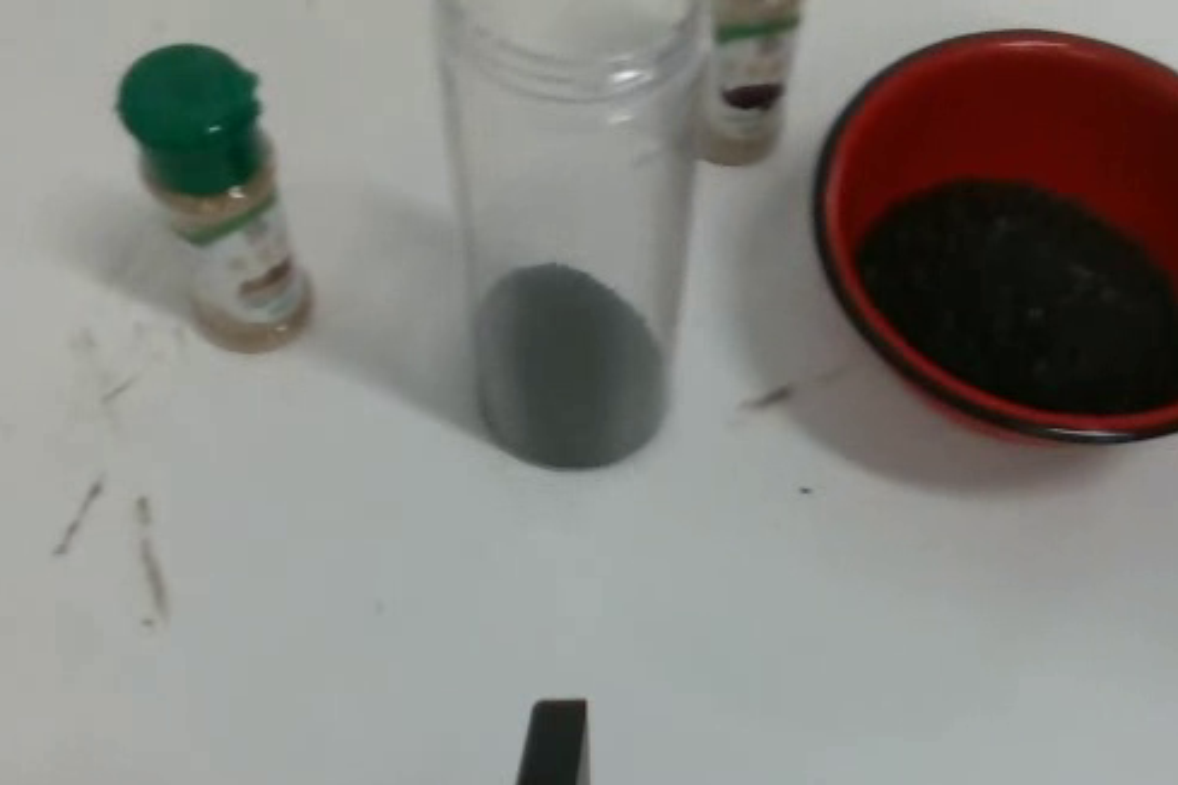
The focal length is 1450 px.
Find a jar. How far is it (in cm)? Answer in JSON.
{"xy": [567, 95], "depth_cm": 31.2}
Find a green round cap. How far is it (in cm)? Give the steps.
Position in the image: (186, 107)
Edges: (125, 126), (259, 112)
Span in the image = sqrt((259 - 125)^2 + (126 - 112)^2) = 135 px
Actual span ≈ 3.5 cm
Depth = focal length * actual span / span in the image = 1450 * 3.5 / 135 = 37.6 cm
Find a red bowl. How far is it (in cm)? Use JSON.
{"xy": [1082, 119], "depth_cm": 49.2}
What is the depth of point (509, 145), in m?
0.331
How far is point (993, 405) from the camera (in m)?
0.417
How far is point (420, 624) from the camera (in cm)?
44.5
